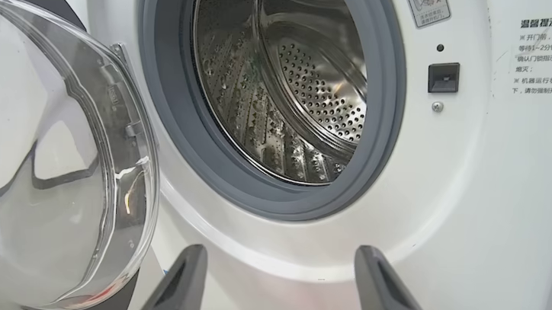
**If I'm looking through this camera, how far away is pixel <177, 119> in cm? Return JSON.**
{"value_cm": 57.9}

**If I'm looking through this camera, how far away is pixel <304, 294> in cm? Return JSON.**
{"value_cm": 51.3}

**If I'm looking through this camera, how far away is pixel <232, 167> in cm? Return JSON.**
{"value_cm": 59.6}

**If I'm looking through this camera, how far away is pixel <407, 50> in cm? Return JSON.**
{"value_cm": 34.1}

